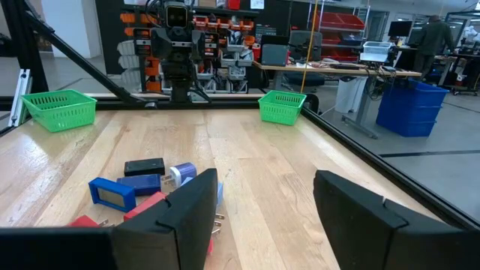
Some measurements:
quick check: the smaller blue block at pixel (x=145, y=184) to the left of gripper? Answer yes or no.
Yes
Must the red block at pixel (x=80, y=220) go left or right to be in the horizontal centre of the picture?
right
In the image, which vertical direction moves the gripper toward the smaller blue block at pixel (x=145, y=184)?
down
